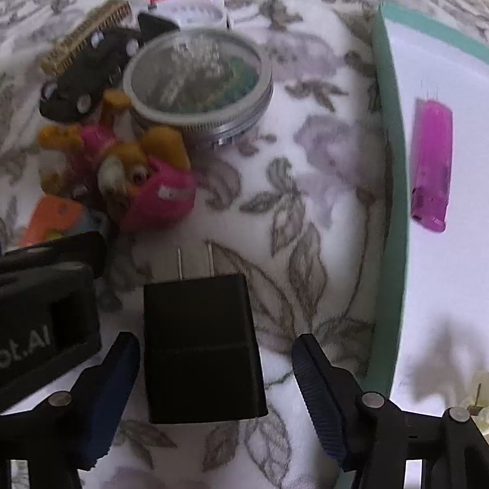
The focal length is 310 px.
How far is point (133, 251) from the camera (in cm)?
13.9
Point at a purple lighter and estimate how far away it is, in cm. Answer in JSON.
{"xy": [432, 129], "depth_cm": 12.8}
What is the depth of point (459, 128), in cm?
13.4
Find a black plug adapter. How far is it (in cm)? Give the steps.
Pixel: (203, 364)
Opposite edges: (145, 343), (254, 331)
Span in the image = √((254 - 145)² + (343 - 331)²) = 110 px
True span ≈ 3.7 cm
Depth = focal length · true span / span in the image = 310 · 3.7 / 110 = 10.4 cm
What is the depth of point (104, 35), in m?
0.146
